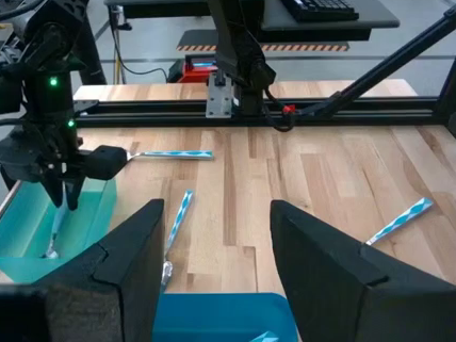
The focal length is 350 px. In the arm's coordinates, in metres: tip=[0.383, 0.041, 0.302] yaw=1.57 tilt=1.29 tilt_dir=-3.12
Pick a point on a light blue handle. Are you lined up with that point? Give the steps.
Light blue handle: at (185, 204)
Where the gripper would land if lowered straight down: below the picture
Offset right in the picture: about -0.035 m
Offset up in the picture: about 0.300 m
Picture right, in the arm's axes = (cos(yaw), sin(yaw)) = (cos(1.57), sin(1.57)) = (0.001, 1.000)
Picture up, in the arm's axes = (-sin(yaw), cos(yaw)) = (-1.000, 0.001)
Move = offset right * picture right + offset up * picture up = -0.035 * (0.001, 1.000) + 0.300 * (-1.000, 0.001) = (-0.300, -0.035) m
Target = tip + move = (0.383, 0.041) + (-0.300, -0.035) = (0.083, 0.006) m
Length of the move = sqrt((-0.300)^2 + (-0.035)^2) = 0.302 m
Lined up (within 0.02 m)? 0.302 >= 0.02, so no
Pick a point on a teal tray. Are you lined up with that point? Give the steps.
Teal tray: at (15, 247)
Where the gripper would land if lowered straight down: below the picture
Offset right in the picture: about -0.267 m
Offset up in the picture: about 0.226 m
Picture right, in the arm's axes = (cos(yaw), sin(yaw)) = (cos(1.57), sin(1.57)) = (0.001, 1.000)
Picture up, in the arm's axes = (-sin(yaw), cos(yaw)) = (-1.000, 0.001)
Move = offset right * picture right + offset up * picture up = -0.267 * (0.001, 1.000) + 0.226 * (-1.000, 0.001) = (-0.226, -0.267) m
Target = tip + move = (0.383, 0.041) + (-0.226, -0.267) = (0.157, -0.226) m
Length of the move = sqrt((-0.226)^2 + (-0.267)^2) = 0.350 m
Lined up (within 0.02 m)? 0.350 >= 0.02, so no
